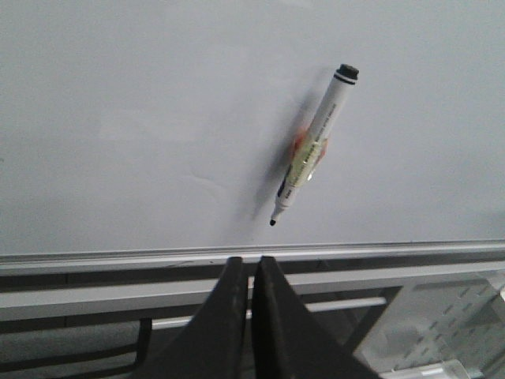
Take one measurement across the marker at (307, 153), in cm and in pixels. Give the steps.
True size ~ 13.0 cm
Endpoints: (275, 223), (349, 66)
Size in the image = sqrt((349 - 275)**2 + (223 - 66)**2) = 174 px
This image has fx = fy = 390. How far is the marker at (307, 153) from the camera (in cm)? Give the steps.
Distance from the camera = focal length * true size / size in the image = 390 * 13.0 / 174 = 29.1 cm
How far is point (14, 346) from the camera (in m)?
0.35
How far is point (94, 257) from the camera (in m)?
0.30
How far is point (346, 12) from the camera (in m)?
0.24
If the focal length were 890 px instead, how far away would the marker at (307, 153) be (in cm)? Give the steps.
Distance from the camera = focal length * true size / size in the image = 890 * 13.0 / 174 = 66.5 cm
